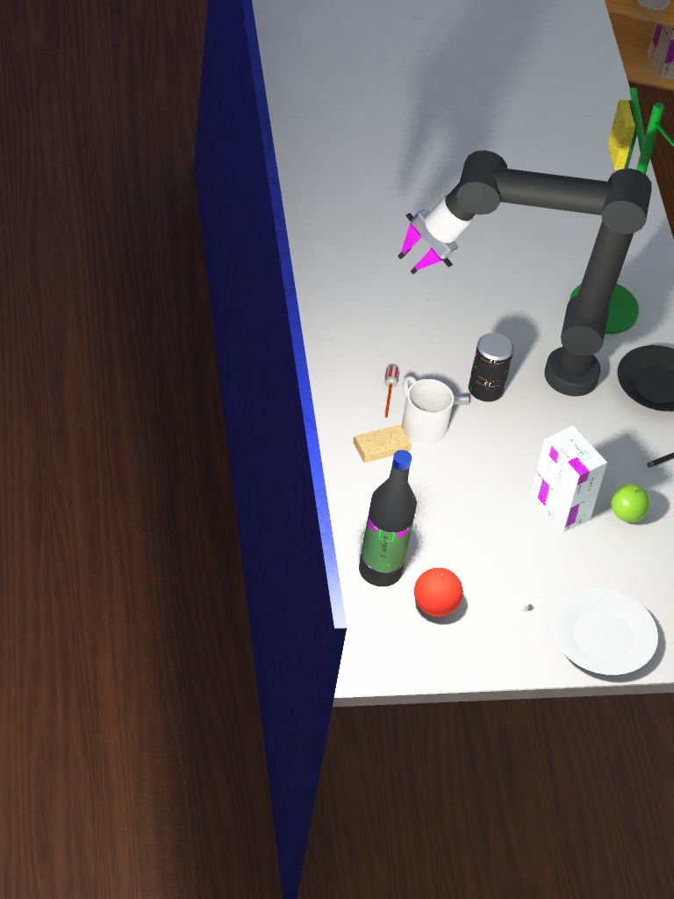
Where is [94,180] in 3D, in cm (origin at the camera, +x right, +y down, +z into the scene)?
(-56.1, -62.2, 575.5)

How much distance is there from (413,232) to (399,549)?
2.008 feet

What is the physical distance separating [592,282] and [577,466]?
0.346 meters

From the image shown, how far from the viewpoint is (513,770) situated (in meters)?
4.832

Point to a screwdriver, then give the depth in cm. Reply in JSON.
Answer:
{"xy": [390, 383], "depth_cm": 451.5}

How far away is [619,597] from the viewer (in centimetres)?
425.5

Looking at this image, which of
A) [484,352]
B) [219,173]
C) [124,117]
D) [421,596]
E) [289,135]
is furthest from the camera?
[124,117]

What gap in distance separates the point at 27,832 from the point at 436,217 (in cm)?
137.4

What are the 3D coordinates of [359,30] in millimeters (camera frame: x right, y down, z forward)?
(46, -869, 5159)

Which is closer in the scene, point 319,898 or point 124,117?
point 319,898

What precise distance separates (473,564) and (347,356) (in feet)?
1.677

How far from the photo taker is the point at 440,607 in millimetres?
4159

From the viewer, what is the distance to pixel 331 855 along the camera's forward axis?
4.666 m

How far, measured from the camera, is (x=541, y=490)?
14.305 ft

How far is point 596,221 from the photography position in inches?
191.57

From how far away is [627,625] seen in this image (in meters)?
4.232

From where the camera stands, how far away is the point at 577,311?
14.547ft
